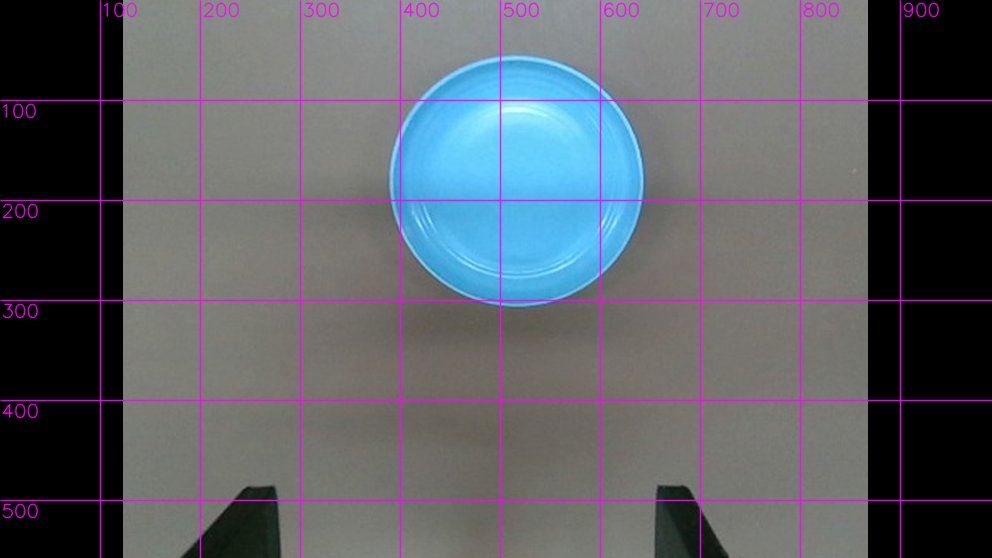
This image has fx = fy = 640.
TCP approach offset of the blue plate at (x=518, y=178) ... 359 mm
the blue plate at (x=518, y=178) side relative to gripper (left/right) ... Right
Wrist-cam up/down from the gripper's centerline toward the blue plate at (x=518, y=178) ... Up
